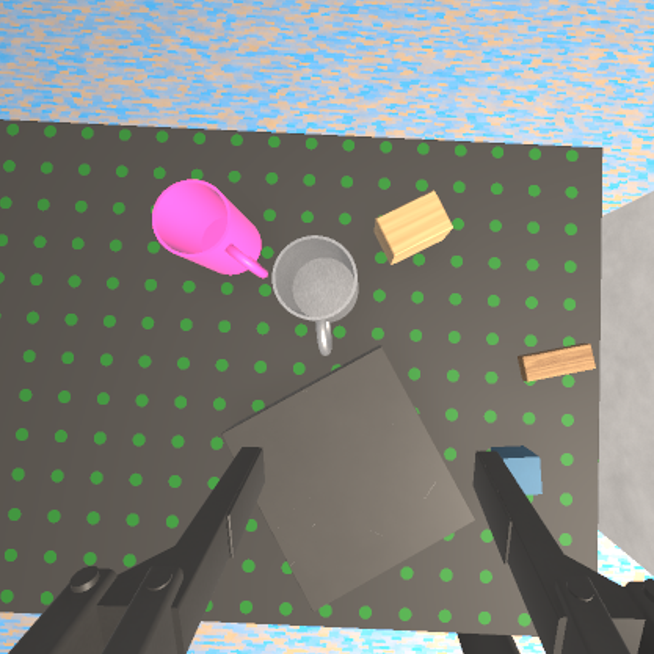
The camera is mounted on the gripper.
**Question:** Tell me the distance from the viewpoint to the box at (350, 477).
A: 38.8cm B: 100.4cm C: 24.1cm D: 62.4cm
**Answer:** A: 38.8cm

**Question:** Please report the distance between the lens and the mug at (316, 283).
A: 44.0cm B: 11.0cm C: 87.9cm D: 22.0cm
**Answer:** A: 44.0cm

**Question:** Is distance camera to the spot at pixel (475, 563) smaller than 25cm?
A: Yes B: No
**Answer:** B: No

